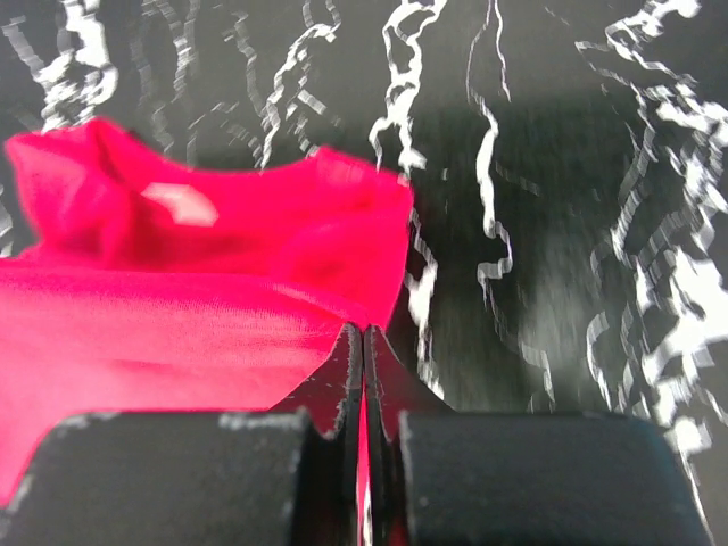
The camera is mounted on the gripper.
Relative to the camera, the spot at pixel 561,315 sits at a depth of 21.2 centimeters.
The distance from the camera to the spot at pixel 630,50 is 19.5 centimeters.
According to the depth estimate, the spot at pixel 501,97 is 21.1 centimeters from the camera.
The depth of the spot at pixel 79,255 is 24.7 centimeters.
